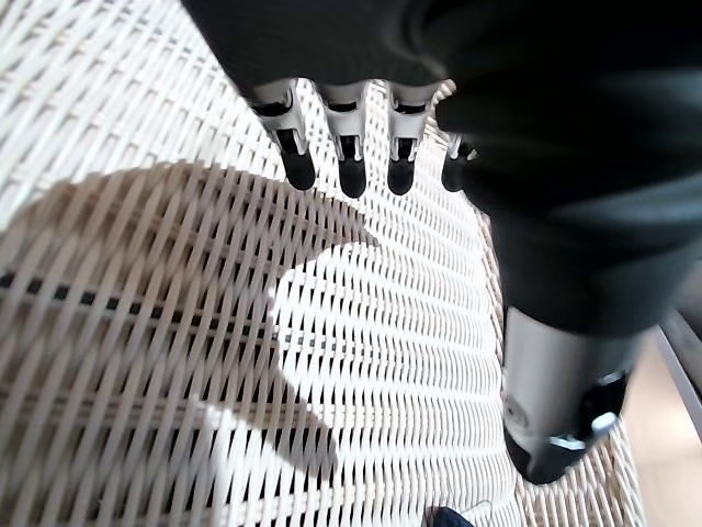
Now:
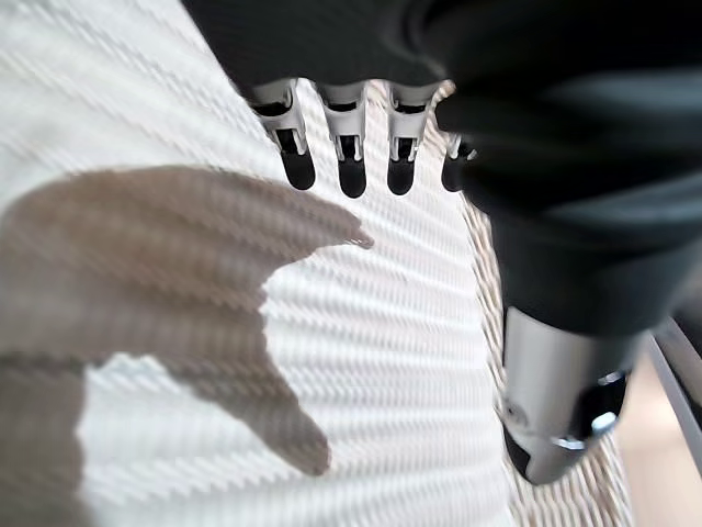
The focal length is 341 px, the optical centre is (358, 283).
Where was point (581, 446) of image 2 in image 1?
on the gripper
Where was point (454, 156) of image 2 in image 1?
on the gripper
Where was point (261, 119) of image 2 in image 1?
on the gripper
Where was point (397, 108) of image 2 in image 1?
on the gripper
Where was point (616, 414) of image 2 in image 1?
on the gripper
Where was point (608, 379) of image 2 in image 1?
on the gripper
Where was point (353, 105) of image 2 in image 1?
on the gripper
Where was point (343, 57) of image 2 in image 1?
on the gripper
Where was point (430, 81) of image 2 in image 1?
on the gripper
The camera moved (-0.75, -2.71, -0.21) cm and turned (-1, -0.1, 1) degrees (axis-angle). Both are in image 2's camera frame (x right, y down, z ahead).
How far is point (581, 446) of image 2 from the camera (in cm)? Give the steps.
Same point in image 1: it moves with the camera, so can't triangulate
Depth ≈ 7.5 cm
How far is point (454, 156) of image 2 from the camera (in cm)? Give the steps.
Same point in image 1: it moves with the camera, so can't triangulate
Depth ≈ 14.7 cm
